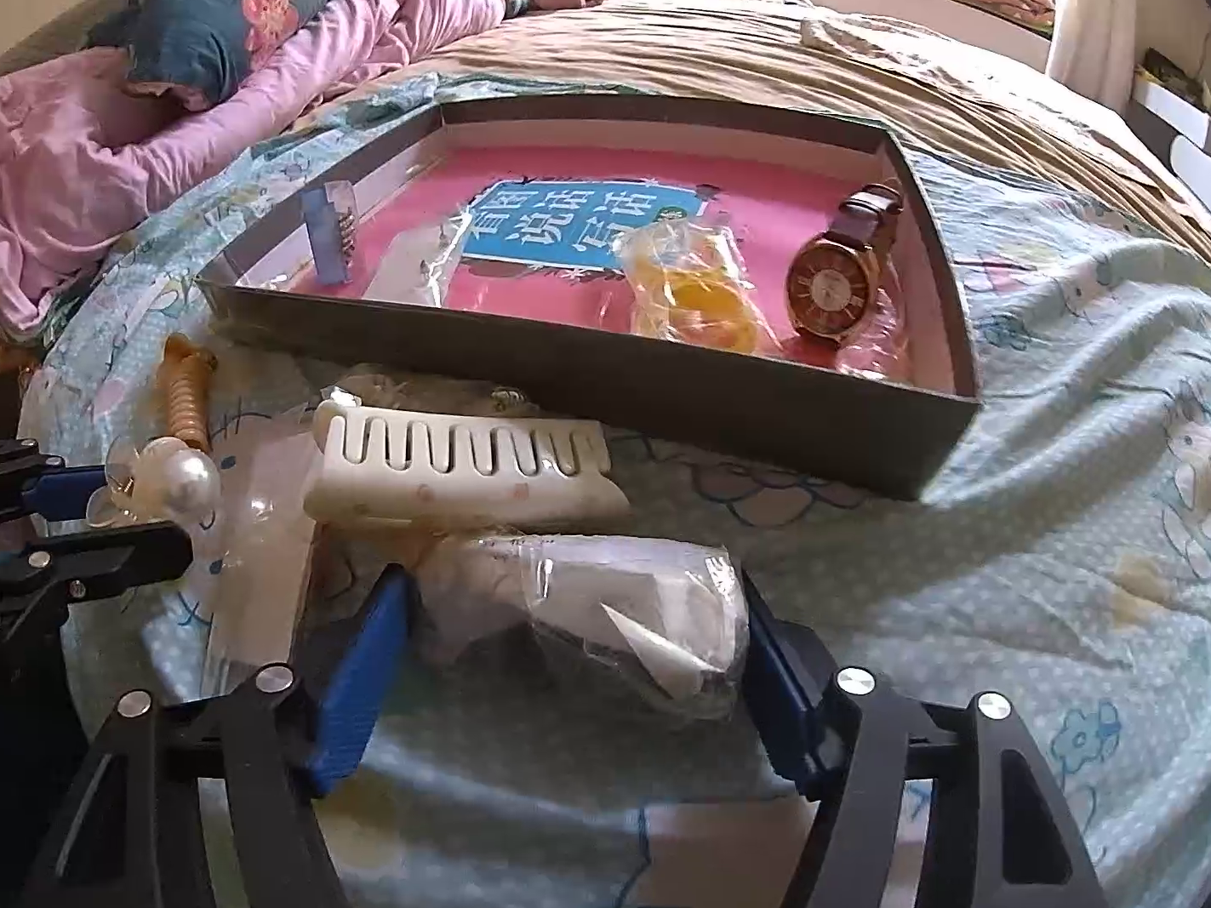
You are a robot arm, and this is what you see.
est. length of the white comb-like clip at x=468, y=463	6.7 centimetres
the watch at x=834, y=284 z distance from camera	15.0 centimetres
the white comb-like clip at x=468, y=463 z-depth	11.4 centimetres
